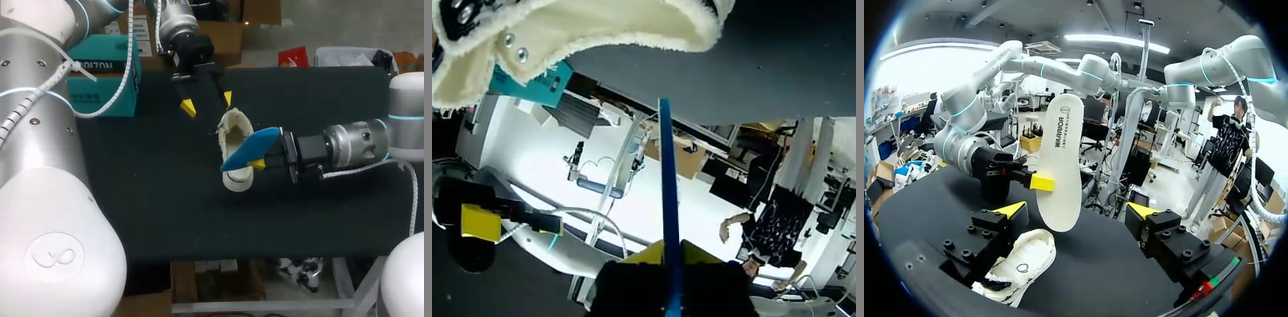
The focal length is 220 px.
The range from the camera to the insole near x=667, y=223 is 10 cm.
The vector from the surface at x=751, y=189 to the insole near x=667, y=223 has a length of 266 cm.
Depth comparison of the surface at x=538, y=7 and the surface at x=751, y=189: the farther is the surface at x=751, y=189.
